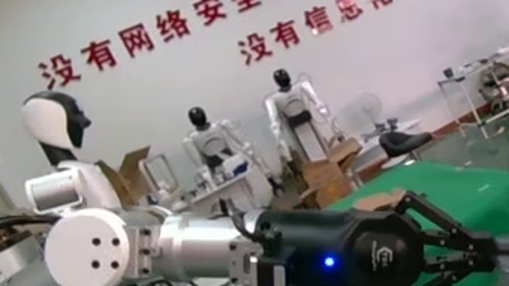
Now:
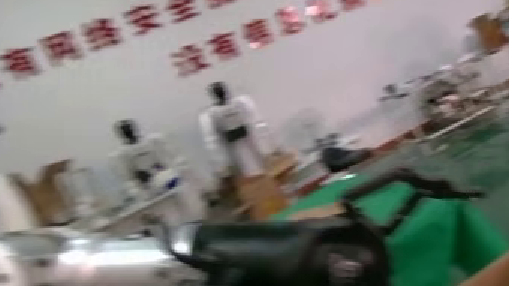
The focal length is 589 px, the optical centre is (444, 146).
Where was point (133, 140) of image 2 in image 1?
[205, 126]
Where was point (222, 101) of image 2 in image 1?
[285, 87]
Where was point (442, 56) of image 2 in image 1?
[500, 38]
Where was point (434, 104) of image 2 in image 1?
[493, 86]
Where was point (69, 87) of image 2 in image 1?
[144, 77]
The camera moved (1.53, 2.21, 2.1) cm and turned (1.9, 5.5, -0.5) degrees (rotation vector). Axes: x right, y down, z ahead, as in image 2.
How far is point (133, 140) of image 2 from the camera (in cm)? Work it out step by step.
Match in image 1: (205, 126)
Lens distortion: small
With the camera's turn undone = (205, 126) rotated by (-1.9, -5.5, 0.5) degrees = (137, 143)
Shift in x = 137 − 133 = 4 px, too small to triangulate
Estimated depth ≈ 515.6 cm
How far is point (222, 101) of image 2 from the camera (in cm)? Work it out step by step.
Match in image 1: (285, 87)
Lens distortion: small
With the camera's turn undone = (285, 87) rotated by (-1.9, -5.5, 0.5) degrees = (224, 103)
Shift in x = 224 − 222 = 2 px, too small to triangulate
Estimated depth ≈ 536.1 cm
